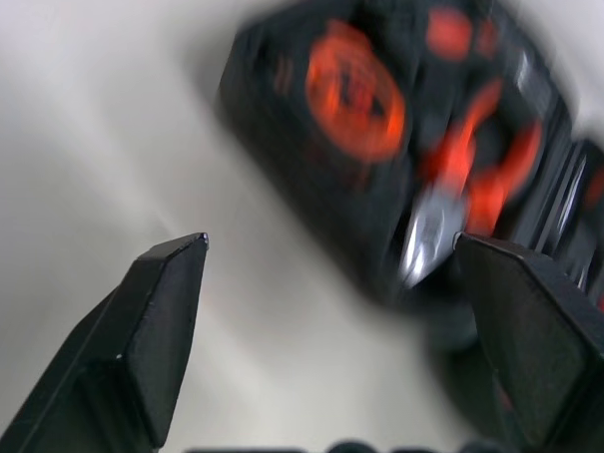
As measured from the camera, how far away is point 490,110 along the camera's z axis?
188 millimetres

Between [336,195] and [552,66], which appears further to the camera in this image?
[552,66]

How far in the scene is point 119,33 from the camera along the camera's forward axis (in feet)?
0.42

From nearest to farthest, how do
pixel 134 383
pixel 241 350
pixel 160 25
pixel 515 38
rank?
pixel 134 383 → pixel 241 350 → pixel 160 25 → pixel 515 38

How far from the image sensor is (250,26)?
131 millimetres

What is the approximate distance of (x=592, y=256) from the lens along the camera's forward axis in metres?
0.19

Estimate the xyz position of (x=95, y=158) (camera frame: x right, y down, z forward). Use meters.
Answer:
(-0.061, -0.020, 0.115)

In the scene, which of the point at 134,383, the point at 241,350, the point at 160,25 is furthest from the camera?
the point at 160,25

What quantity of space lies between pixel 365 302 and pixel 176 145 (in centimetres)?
8.4

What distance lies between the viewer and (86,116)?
11.7 centimetres

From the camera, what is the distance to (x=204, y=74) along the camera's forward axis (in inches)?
5.47

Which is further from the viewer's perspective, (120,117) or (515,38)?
(515,38)

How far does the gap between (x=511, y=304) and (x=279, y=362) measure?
0.07 metres

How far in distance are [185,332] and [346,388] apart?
0.07 meters

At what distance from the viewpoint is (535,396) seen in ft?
0.23

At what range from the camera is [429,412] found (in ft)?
0.45

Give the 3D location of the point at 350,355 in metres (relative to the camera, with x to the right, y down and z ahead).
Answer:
(0.016, 0.043, 0.131)

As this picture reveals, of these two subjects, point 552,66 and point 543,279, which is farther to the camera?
point 552,66

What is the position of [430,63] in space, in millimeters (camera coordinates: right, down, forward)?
(57, -73, 174)

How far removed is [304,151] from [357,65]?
0.05 metres

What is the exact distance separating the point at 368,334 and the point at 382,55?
4.41 inches

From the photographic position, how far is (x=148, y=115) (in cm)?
12.5

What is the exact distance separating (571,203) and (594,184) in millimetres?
31
